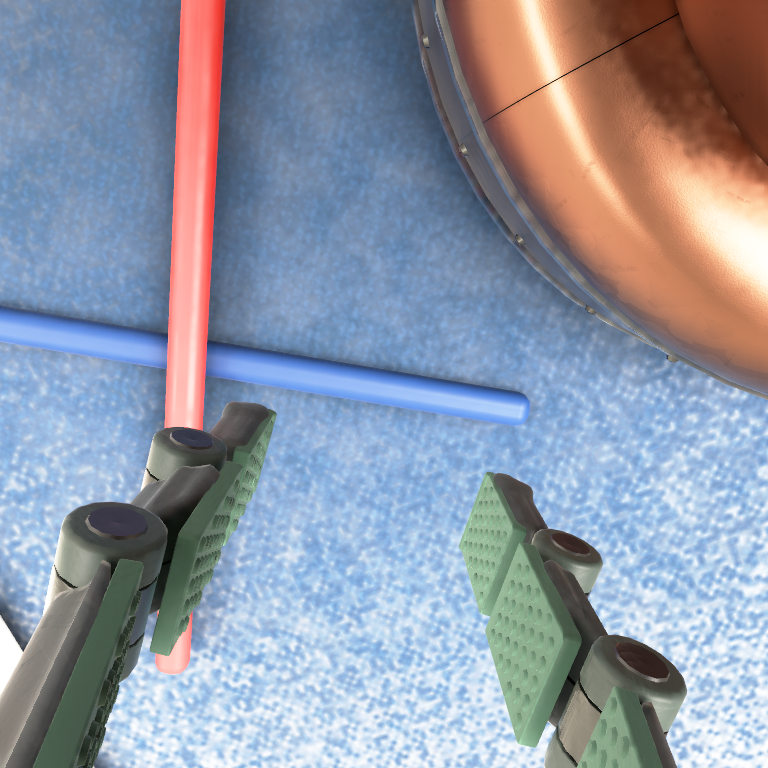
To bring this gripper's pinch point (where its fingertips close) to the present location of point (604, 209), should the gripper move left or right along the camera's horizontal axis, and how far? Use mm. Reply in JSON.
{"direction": "right", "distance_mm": 94}

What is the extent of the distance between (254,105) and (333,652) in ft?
1.338

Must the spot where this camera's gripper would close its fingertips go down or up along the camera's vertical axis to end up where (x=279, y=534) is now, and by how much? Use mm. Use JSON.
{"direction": "down", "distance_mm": 82}

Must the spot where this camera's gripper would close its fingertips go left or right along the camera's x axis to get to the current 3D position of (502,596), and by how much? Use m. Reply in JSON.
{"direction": "right", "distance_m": 0.030}

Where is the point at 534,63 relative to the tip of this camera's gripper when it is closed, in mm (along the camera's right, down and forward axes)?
(62, -157, 95)

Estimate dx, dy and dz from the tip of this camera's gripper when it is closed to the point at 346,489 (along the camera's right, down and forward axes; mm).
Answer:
(-24, 46, 333)

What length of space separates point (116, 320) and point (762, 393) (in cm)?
39.9

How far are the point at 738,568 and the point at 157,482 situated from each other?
513 millimetres

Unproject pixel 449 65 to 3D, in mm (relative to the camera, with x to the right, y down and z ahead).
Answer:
(31, -148, 314)

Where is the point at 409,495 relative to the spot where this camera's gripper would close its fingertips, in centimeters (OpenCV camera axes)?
(2.3, 5.1, 33.4)

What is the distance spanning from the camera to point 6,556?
51.2 centimetres

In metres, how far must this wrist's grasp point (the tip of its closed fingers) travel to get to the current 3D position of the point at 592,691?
0.070

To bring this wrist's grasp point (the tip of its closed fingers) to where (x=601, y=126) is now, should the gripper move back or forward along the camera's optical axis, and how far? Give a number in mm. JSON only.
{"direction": "forward", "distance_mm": 94}

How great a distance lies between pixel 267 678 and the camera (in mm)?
541

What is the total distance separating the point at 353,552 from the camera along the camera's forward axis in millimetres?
513

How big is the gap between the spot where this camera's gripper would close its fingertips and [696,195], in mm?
191

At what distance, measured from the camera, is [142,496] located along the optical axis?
131 mm

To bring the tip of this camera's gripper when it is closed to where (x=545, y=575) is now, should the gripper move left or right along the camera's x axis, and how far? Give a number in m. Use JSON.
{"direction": "right", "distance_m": 0.036}

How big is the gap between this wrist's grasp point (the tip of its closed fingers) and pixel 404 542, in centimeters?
35.6

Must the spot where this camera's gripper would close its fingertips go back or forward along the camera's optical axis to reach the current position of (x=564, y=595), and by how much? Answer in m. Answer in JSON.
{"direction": "back", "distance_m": 0.038}
